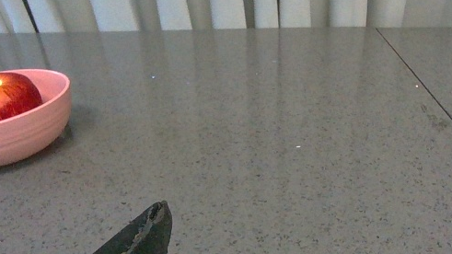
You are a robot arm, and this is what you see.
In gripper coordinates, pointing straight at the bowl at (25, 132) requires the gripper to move down.
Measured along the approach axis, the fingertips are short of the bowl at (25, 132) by 18.0 cm.
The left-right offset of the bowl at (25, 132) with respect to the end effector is 21.7 cm to the left.
